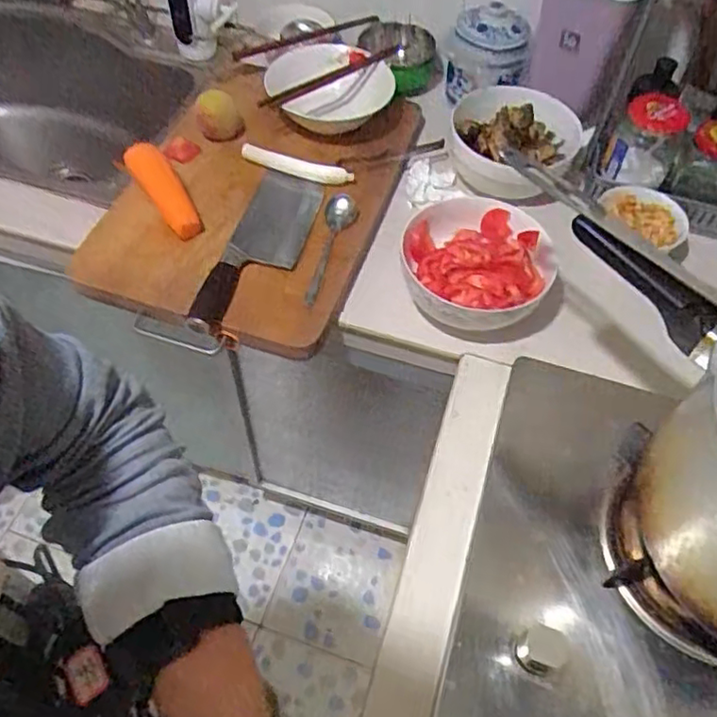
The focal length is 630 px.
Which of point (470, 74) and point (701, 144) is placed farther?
point (470, 74)

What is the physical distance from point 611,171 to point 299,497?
0.844 metres

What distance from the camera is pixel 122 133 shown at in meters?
1.211

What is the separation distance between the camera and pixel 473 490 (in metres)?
0.637

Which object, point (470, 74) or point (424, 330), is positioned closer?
point (424, 330)

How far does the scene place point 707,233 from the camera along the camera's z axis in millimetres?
868

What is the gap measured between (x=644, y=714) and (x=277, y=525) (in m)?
0.985

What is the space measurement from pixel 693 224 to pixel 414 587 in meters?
0.630

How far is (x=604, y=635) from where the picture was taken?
1.824 ft

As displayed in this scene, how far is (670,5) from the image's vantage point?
0.811 meters

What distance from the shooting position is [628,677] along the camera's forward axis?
0.534m

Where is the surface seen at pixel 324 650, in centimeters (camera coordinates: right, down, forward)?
(-7.0, 59.5, 128.7)

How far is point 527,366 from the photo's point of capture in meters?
0.726

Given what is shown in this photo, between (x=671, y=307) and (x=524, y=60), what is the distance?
0.638 meters

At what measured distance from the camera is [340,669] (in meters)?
1.267

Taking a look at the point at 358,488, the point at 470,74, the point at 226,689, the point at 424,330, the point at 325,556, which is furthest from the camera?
the point at 325,556

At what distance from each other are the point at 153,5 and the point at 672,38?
31.14 inches

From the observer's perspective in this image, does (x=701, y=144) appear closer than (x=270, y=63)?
Yes

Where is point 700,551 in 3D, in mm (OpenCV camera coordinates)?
(244, 138, 452)

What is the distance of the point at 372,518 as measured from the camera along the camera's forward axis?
1280 mm

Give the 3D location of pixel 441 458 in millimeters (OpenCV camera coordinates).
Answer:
(85, 103, 654)

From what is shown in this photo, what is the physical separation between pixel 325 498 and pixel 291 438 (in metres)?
0.218

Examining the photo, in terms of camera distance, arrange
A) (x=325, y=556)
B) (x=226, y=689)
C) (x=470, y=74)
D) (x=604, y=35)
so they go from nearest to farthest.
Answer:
1. (x=226, y=689)
2. (x=604, y=35)
3. (x=470, y=74)
4. (x=325, y=556)
